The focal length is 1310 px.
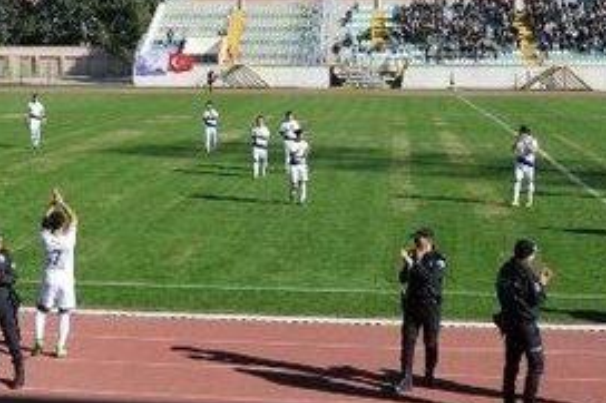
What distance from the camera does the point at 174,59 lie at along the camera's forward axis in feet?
240

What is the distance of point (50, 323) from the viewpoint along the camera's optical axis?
51.6ft

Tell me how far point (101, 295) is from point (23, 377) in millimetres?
4102

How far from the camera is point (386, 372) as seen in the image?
45.9 ft

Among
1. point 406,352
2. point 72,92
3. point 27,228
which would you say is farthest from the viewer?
point 72,92

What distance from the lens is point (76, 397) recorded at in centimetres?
1286

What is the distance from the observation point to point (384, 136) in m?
39.0

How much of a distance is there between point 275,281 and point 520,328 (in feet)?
21.8

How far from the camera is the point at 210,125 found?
34023 millimetres

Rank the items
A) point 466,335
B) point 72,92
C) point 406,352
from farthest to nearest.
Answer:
point 72,92
point 466,335
point 406,352

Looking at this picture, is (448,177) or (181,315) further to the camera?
(448,177)

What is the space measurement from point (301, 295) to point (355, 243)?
3.74 meters

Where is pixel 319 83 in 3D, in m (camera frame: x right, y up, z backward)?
(0.86, 6.12, -68.11)

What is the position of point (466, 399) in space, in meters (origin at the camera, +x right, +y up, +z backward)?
(1.58, -1.92, -13.11)

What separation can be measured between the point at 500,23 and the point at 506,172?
4755 centimetres

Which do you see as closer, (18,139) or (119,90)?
(18,139)

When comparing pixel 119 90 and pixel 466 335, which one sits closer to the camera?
pixel 466 335

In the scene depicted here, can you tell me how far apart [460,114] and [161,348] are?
35.1m

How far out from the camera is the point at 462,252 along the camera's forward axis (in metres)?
20.5

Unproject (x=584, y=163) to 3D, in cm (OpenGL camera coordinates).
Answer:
(681, 94, -3259)

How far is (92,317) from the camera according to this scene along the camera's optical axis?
52.9 feet

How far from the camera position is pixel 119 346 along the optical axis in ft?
48.7

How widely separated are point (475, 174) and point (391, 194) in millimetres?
4124
